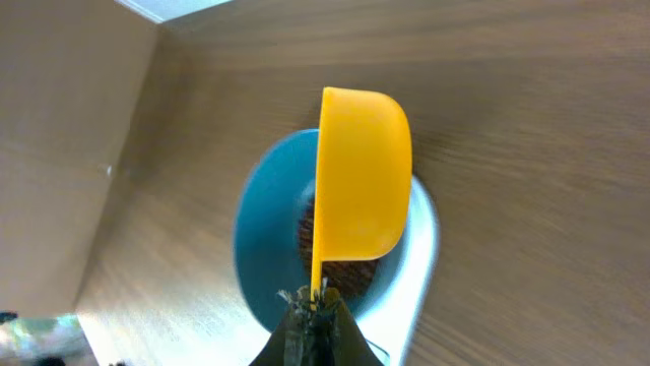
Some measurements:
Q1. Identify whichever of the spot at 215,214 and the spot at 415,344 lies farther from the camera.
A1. spot at 215,214

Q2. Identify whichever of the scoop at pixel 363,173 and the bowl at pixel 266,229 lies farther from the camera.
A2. bowl

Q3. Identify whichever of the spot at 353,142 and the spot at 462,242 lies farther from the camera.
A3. spot at 462,242

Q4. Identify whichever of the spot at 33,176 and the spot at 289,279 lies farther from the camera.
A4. spot at 33,176

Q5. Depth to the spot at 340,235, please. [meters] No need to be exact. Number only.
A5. 0.10

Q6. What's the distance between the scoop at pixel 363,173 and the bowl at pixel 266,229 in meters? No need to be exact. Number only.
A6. 0.25

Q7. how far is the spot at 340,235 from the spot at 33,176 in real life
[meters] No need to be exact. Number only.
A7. 0.96

